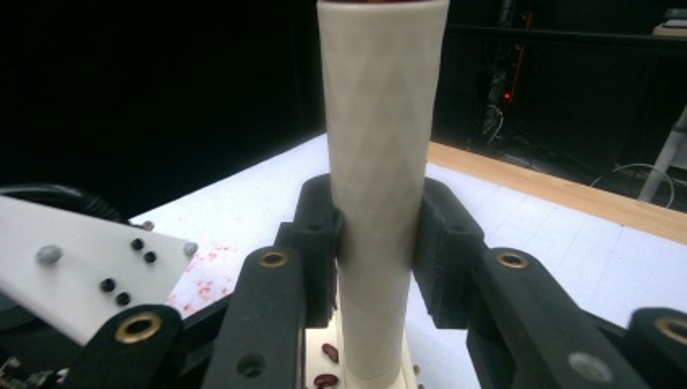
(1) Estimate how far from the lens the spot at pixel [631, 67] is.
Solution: approximately 1311 millimetres
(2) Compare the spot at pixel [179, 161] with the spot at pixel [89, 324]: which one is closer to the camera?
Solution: the spot at pixel [89, 324]
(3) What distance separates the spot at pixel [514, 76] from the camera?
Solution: approximately 1758 millimetres
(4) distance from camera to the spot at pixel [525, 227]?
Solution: approximately 344 millimetres
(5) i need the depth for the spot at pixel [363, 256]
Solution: approximately 90 millimetres
